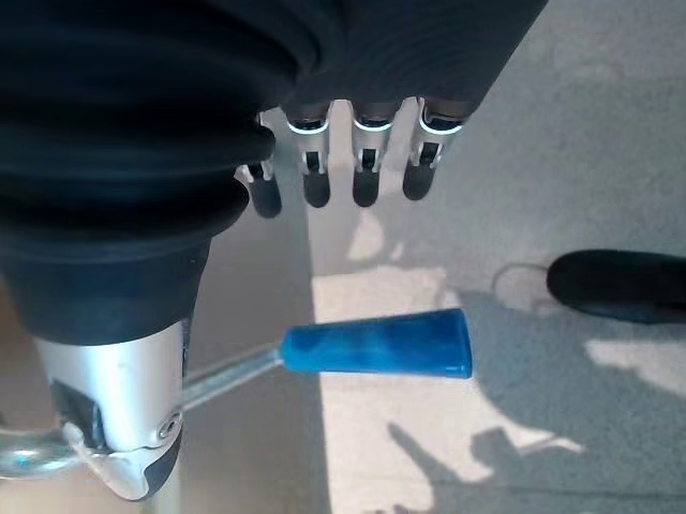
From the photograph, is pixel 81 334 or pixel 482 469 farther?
pixel 482 469

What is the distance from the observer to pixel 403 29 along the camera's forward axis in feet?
0.210

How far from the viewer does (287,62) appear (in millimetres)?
60

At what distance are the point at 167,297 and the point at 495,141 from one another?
0.463 metres

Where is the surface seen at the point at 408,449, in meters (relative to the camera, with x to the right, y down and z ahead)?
(0.114, 0.244, 0.470)

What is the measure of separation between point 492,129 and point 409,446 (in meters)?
0.435

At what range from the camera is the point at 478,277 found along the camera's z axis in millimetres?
443

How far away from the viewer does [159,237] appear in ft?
0.212

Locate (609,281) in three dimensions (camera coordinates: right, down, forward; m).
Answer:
(0.325, 0.010, 0.391)

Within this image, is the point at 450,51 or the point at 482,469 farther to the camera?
the point at 482,469

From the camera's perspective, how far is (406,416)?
47.3 cm

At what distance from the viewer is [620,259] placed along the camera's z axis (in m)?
0.390

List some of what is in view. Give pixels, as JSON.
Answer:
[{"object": "grip", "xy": [376, 344]}]

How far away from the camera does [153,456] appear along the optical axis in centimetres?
12.4

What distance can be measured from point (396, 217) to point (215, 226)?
17.01 inches

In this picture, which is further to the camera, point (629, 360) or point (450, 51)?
point (629, 360)

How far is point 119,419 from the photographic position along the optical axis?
0.109 metres

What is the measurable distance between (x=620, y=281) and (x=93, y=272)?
49.7 centimetres
